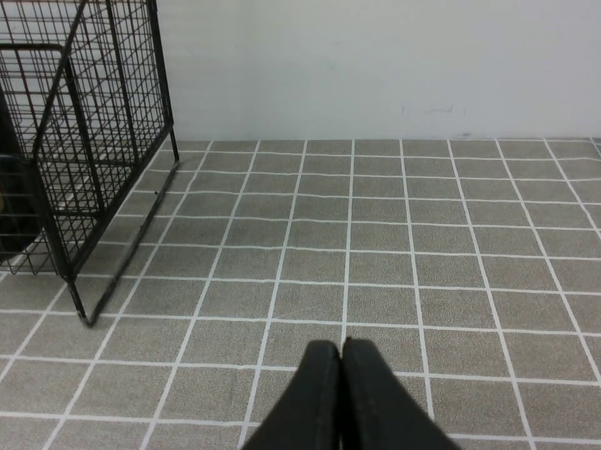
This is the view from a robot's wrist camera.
Determine the additional camera distance of the spot at x=216, y=222 over the spot at x=293, y=433.
[a] 0.38 meters
[b] 0.61 meters
Answer:
a
Distance from the spot at x=407, y=119 to the spot at x=293, y=433?
[a] 0.26 meters
[b] 0.13 meters
[c] 1.08 meters
[d] 0.53 meters
Answer:
d
The spot at x=417, y=227 from the spot at x=492, y=319, distance?
[a] 0.11 meters
[b] 0.07 meters
[c] 0.04 meters
Answer:
a
How far is the spot at x=568, y=245 from the spot at x=449, y=149?
[a] 0.18 meters
[b] 0.12 meters
Answer:
a
I want to know how far the spot at x=407, y=119 is from the camera.
[a] 0.29 meters
[b] 0.58 meters
Answer:
b
Can you tell how far the spot at x=417, y=227 is from the camera?
[a] 1.79 meters
[b] 0.90 meters
[c] 0.45 meters
[d] 3.59 meters
Answer:
c
Need depth of the spot at x=449, y=149 from the camera.
[a] 0.37 meters
[b] 0.89 meters
[c] 0.58 meters
[d] 1.38 meters
Answer:
c
